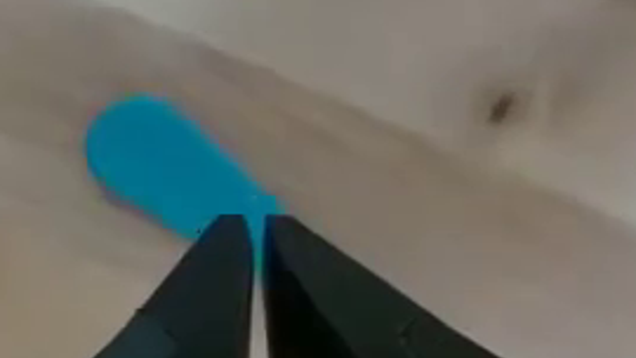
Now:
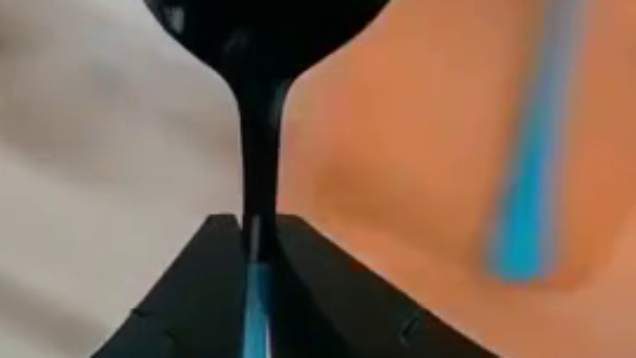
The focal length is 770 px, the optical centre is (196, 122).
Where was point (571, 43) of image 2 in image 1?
out of view
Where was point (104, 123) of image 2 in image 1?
out of view
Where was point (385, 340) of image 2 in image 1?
on the gripper
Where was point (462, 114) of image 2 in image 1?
out of view
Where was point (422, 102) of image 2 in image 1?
out of view
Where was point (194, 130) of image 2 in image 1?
out of view
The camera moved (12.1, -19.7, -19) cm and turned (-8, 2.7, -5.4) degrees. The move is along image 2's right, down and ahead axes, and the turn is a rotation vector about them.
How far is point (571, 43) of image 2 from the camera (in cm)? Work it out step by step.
Same point in image 1: out of view, so can't triangulate
Depth by eye ≈ 22.2 cm
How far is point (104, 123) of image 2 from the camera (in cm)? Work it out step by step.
Same point in image 1: out of view, so can't triangulate
Depth by eye ≈ 24.6 cm
